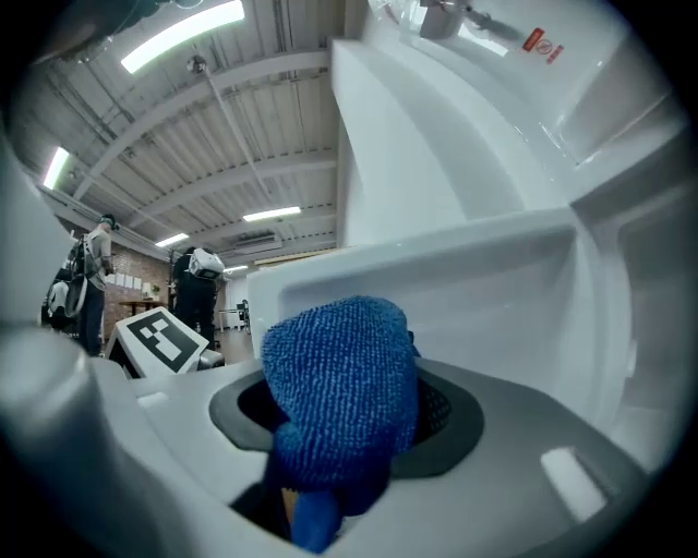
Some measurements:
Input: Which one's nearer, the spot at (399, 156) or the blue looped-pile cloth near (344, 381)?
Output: Going with the blue looped-pile cloth near (344, 381).
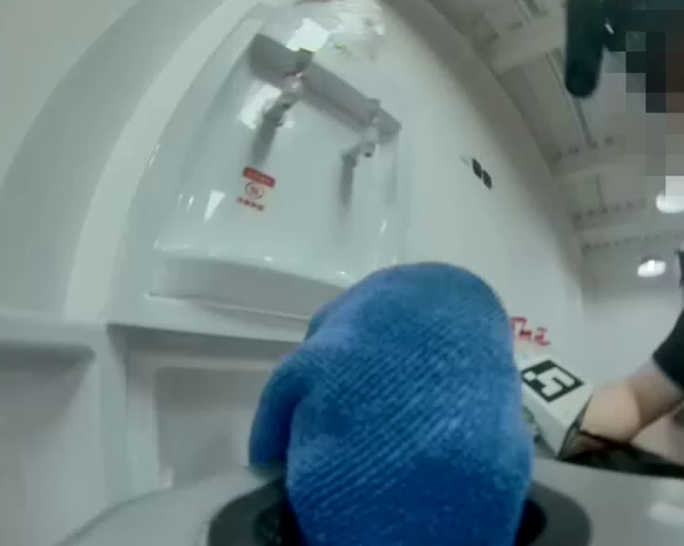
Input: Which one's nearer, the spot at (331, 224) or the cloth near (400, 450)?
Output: Going with the cloth near (400, 450).
